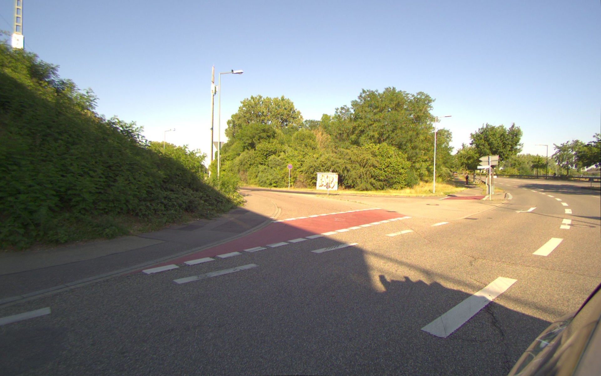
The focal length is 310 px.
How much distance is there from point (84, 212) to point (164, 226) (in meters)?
2.03

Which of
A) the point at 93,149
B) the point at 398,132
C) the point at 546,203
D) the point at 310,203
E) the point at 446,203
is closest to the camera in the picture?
the point at 93,149

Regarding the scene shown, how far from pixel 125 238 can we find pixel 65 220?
52.3 inches

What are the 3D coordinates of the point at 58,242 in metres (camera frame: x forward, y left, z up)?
(6.46, 4.96, -1.16)

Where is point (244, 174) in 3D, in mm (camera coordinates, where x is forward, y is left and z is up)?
(46759, 7757, 1412)

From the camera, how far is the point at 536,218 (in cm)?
1263

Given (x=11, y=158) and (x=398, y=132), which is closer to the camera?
(x=11, y=158)

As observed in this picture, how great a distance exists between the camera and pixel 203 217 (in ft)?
35.9

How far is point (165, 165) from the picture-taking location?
12557 mm

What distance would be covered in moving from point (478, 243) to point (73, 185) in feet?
32.6

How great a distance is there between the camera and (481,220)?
1222 centimetres

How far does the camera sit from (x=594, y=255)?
6.52 metres

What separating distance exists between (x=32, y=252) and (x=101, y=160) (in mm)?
3810

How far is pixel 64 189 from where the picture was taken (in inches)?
291

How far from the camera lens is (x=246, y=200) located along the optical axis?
17406 mm

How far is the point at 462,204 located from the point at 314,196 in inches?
400

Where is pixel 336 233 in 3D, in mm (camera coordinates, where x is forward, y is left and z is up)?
(8812, -1129, -1349)

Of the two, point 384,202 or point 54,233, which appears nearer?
point 54,233

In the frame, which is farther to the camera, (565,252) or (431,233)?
(431,233)

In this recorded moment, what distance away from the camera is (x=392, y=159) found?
120 ft

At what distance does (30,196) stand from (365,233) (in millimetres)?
7859

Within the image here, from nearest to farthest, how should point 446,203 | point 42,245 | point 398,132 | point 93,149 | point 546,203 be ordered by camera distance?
point 42,245
point 93,149
point 446,203
point 546,203
point 398,132

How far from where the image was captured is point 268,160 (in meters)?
46.1
